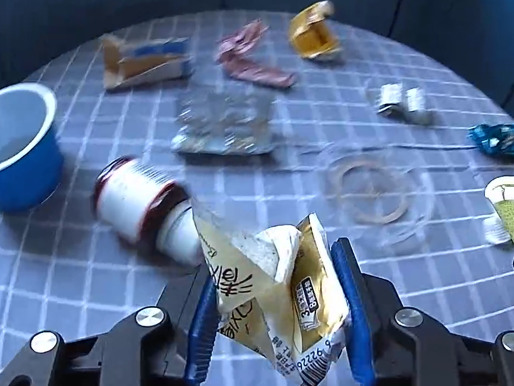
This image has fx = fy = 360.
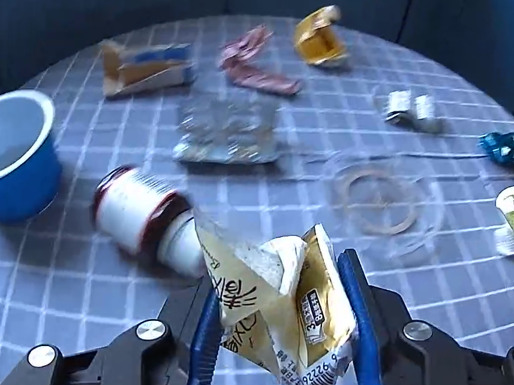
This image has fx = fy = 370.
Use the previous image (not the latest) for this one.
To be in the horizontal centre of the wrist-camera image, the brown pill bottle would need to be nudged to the right.
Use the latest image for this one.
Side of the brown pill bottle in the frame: left.
